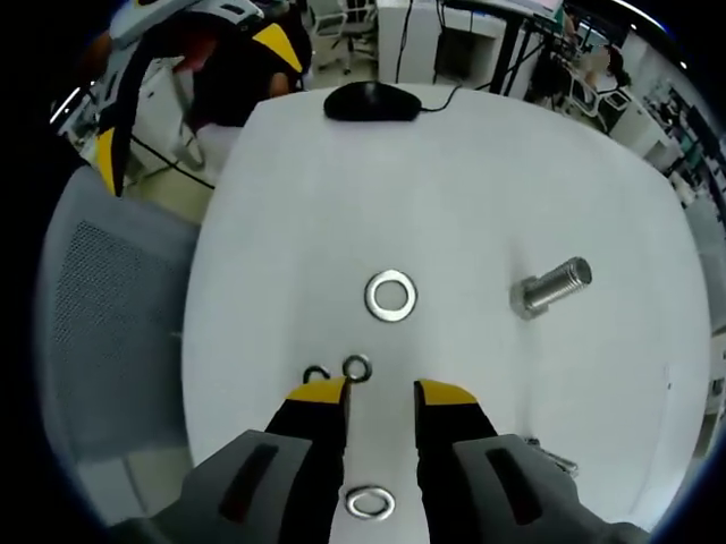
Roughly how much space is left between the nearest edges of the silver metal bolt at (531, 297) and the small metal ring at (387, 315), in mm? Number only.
70
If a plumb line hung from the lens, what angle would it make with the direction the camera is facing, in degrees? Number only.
21
